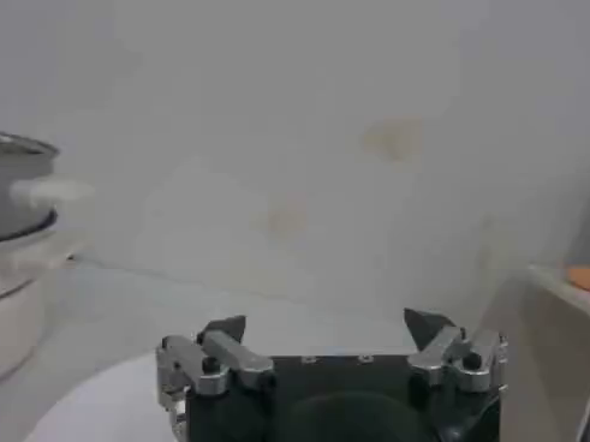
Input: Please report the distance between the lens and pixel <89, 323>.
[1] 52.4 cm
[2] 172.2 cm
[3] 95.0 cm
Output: 1
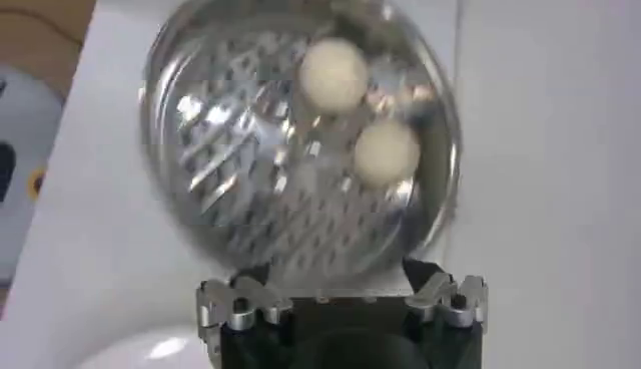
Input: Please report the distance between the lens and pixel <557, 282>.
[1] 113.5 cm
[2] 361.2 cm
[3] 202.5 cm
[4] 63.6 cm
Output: 4
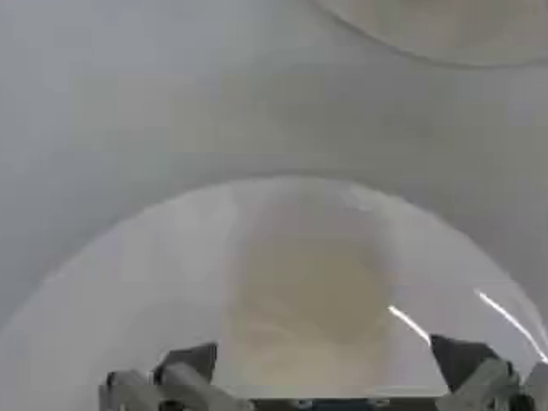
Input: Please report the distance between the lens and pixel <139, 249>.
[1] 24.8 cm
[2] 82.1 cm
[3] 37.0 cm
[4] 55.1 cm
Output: 1
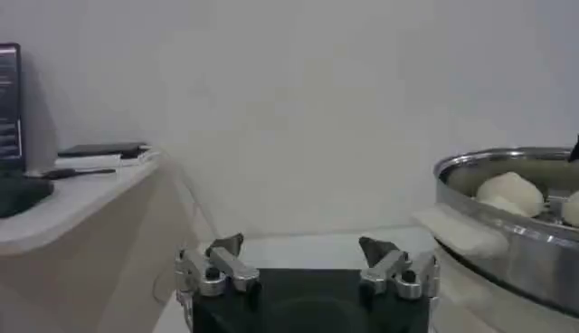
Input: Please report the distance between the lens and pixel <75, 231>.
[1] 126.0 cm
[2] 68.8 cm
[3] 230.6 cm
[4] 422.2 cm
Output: 2
